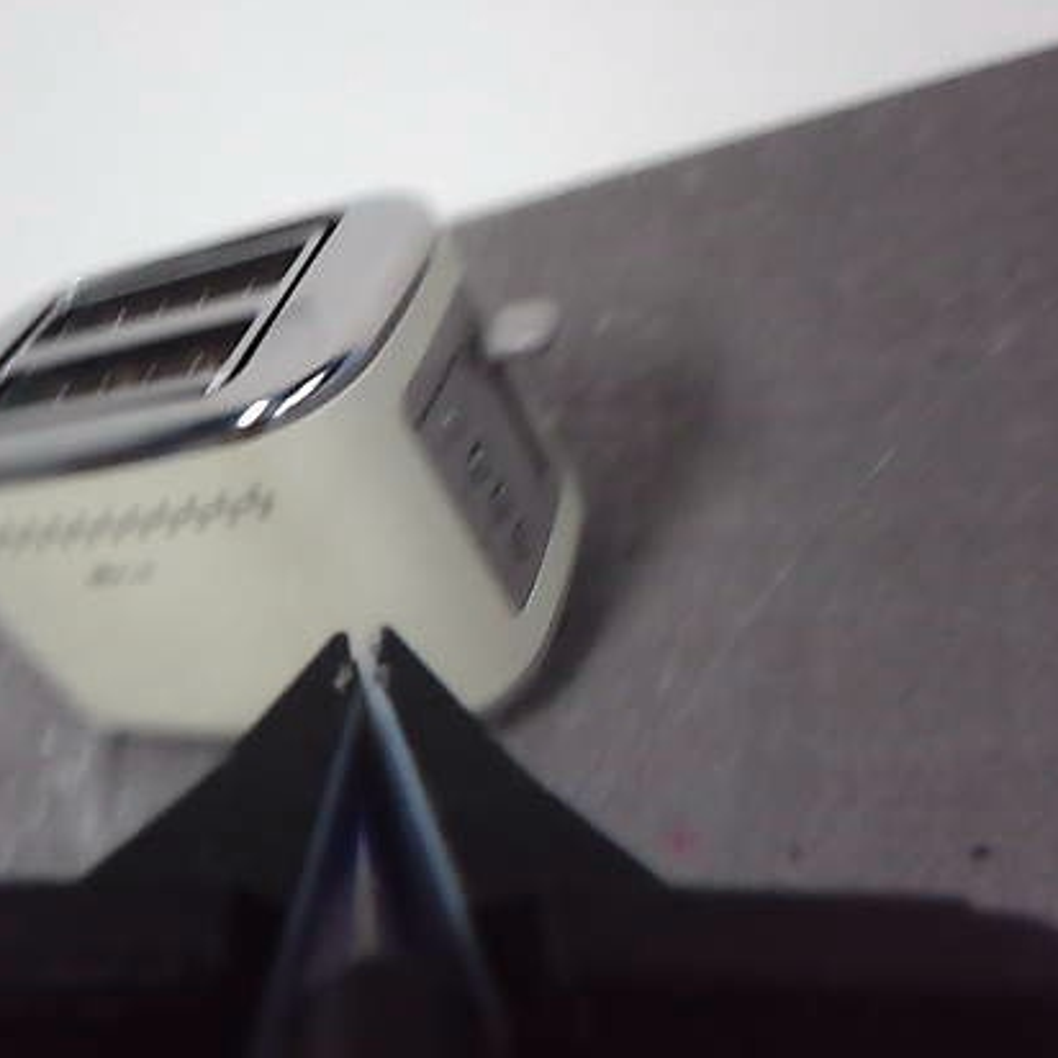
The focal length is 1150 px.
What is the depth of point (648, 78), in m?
0.745
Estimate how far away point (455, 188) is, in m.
0.838
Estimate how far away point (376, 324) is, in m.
0.382
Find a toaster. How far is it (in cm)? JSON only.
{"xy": [245, 448], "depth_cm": 37.1}
